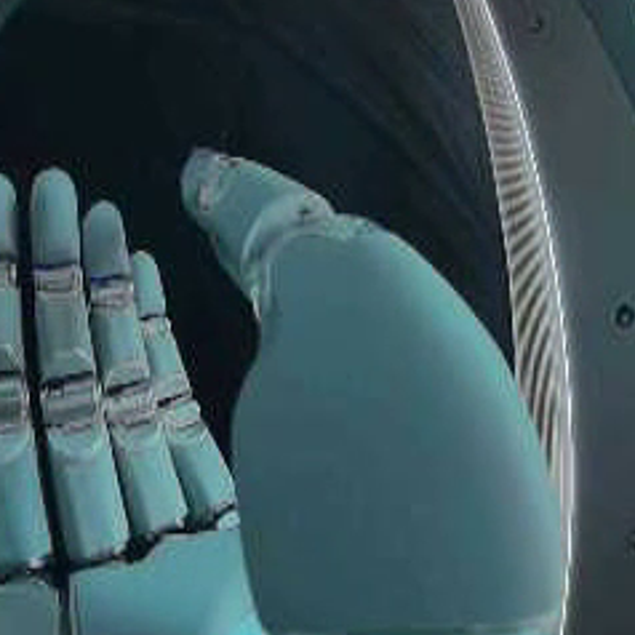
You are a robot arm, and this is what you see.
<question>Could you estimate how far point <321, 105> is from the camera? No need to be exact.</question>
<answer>about 101 centimeters</answer>
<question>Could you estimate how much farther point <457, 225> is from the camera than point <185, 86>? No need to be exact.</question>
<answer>about 66 centimeters</answer>
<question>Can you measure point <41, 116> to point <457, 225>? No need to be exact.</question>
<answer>about 139 centimeters</answer>
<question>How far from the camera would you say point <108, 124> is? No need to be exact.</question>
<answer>about 60 centimeters</answer>
